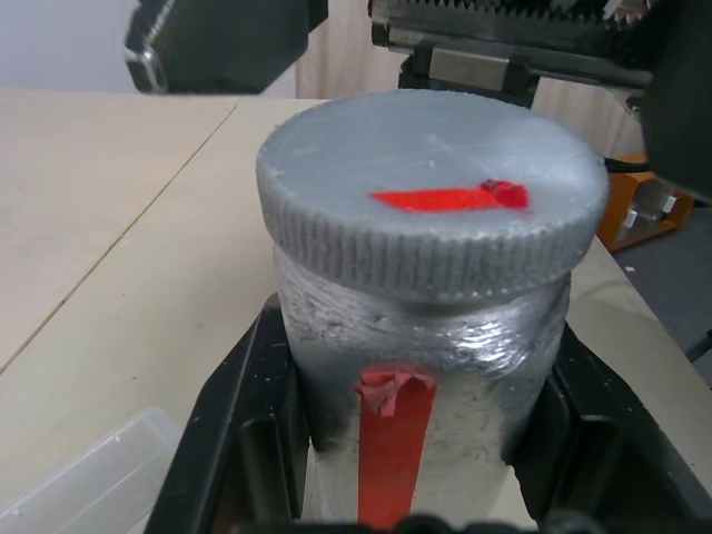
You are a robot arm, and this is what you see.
<question>Please compare the surface at (x=599, y=26) and the surface at (x=444, y=309) and say which is nearer to the camera.</question>
<answer>surface at (x=444, y=309)</answer>
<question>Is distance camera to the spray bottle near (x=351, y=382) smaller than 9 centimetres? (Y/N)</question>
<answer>Not in this picture</answer>
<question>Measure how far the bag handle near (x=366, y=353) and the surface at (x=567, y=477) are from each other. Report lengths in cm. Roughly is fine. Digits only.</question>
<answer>No bag handle visible</answer>
